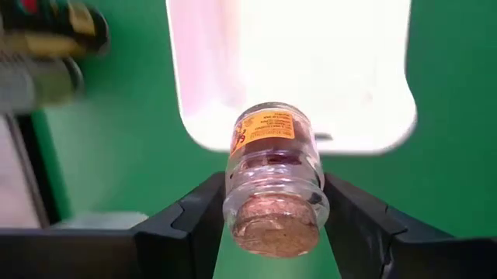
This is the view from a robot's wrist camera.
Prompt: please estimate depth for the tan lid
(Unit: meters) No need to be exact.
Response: ~0.08 metres

